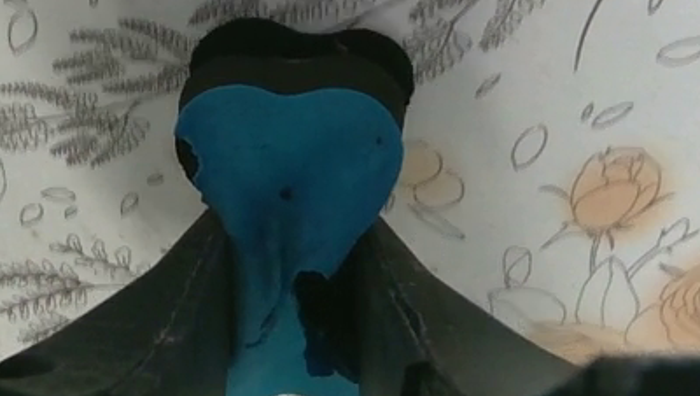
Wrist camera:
Less than 9.1 centimetres between the lens and the surface at 147,209?
no
How far is the surface at 419,289 from the surface at 221,225 (centimetres)? Just the number.
4.1
The surface at 419,289 and the surface at 461,51: which one is nearer to the camera?
surface at 419,289
From where this photo was taken, how far away is the surface at 221,225 (centimetres)? Just the number.
12.9
Depth of the surface at 261,176 from the viewer (centimetres)? Just the number.
11.7
